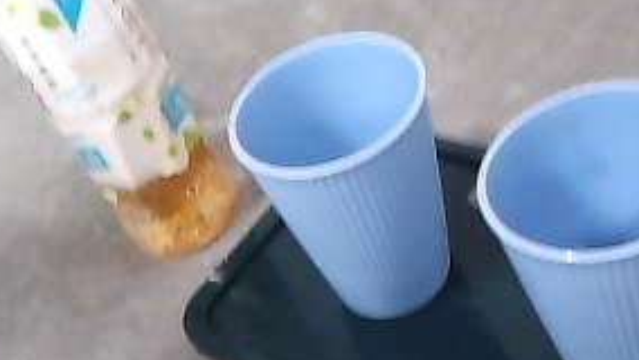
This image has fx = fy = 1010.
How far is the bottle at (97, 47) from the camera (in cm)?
45.8
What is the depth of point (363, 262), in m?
0.430
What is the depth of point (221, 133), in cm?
60.1
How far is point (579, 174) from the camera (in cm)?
38.6
